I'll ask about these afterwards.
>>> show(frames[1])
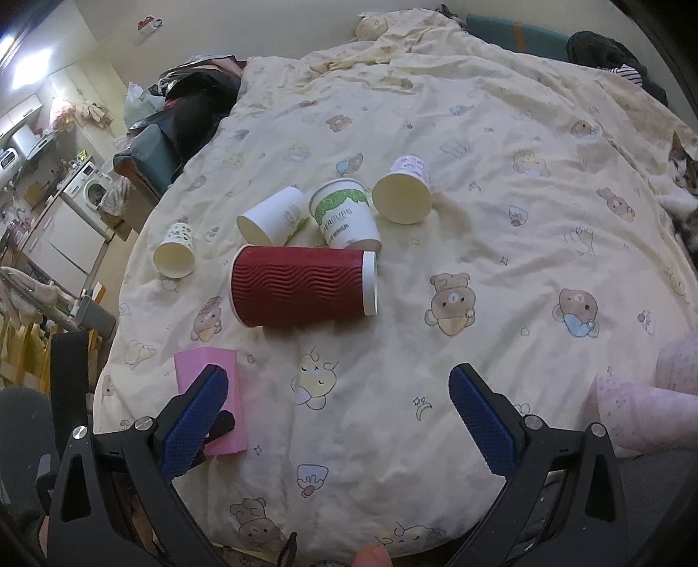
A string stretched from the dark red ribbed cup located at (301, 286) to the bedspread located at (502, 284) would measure 19.2 centimetres.
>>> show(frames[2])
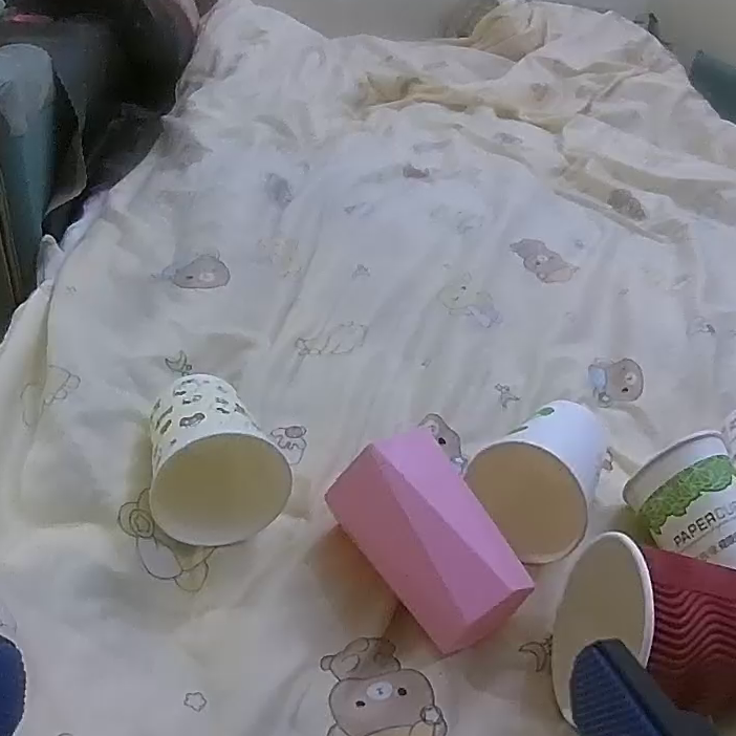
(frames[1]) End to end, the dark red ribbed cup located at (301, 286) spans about 11.8 centimetres.
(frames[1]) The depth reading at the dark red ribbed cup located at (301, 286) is 22.7 centimetres.
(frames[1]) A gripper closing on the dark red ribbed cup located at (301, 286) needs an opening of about 7.5 centimetres.
